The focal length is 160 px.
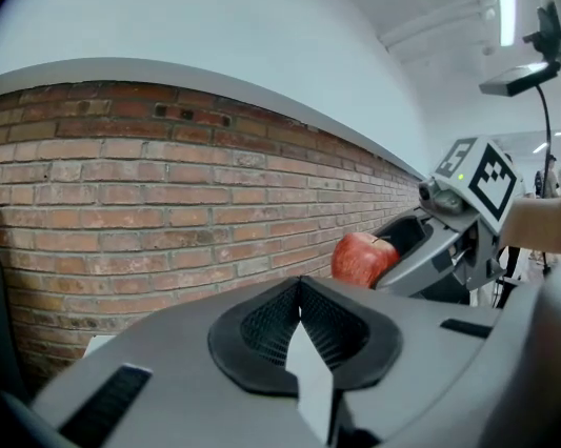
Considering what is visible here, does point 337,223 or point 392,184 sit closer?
point 337,223

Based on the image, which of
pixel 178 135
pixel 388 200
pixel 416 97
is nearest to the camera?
pixel 178 135

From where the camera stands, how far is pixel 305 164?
0.608 metres

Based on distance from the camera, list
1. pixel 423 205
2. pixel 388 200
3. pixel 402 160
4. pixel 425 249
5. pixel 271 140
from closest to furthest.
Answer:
pixel 425 249
pixel 423 205
pixel 271 140
pixel 402 160
pixel 388 200

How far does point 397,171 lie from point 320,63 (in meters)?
1.254

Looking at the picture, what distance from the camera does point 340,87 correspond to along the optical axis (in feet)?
1.600

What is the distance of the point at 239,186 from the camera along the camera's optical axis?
482 mm

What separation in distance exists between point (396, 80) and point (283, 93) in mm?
1594

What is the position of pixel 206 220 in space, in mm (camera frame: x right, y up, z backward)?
(-212, 8, -445)

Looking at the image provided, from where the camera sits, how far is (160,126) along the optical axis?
33.6 centimetres

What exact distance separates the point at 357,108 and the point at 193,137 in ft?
2.253

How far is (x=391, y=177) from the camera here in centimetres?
111.4

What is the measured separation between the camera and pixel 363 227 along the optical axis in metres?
0.895

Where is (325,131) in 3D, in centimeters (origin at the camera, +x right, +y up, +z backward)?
(20.7, 43.3, -64.9)

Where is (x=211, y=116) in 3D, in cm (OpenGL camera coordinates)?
(-21.8, 31.6, -39.9)

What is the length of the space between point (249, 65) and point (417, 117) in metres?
2.367

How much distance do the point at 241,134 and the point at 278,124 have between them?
0.154 m

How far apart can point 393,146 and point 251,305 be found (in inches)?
46.58

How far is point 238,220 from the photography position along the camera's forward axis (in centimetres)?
49.4

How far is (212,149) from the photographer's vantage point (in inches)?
16.64

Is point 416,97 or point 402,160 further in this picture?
point 416,97

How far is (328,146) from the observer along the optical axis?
66.9cm

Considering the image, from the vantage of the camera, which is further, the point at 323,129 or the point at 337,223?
the point at 337,223
